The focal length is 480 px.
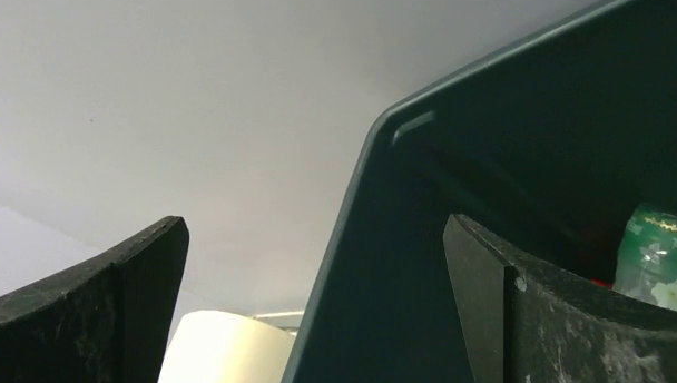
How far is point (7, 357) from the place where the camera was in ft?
0.221

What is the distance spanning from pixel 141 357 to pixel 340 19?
23.9 cm

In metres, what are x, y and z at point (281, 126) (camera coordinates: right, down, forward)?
(-0.050, -0.056, 0.414)

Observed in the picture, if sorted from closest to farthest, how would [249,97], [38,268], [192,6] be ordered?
[192,6]
[249,97]
[38,268]

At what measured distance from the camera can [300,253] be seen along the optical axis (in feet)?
2.183

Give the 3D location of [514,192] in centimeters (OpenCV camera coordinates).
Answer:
(13.0, 0.0, 35.6)

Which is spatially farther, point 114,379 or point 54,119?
point 54,119

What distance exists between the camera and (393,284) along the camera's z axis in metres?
0.312

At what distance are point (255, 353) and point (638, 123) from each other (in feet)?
1.589

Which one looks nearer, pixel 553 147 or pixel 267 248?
pixel 553 147

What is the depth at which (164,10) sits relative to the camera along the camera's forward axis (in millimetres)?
334

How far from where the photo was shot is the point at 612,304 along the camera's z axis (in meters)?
0.080

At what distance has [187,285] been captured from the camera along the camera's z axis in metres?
1.034

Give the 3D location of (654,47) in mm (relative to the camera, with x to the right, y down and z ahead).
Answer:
(153, -70, 229)

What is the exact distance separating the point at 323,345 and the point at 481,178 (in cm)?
16.7

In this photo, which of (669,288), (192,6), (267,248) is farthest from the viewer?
(267,248)

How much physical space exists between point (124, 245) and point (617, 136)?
10.95 inches

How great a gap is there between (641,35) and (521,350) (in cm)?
20.1

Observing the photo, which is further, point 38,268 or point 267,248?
point 38,268

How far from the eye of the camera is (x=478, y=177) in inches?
13.81

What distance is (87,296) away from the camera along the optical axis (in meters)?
0.090

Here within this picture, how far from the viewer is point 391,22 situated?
28.8 cm

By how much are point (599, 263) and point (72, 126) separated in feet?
1.804
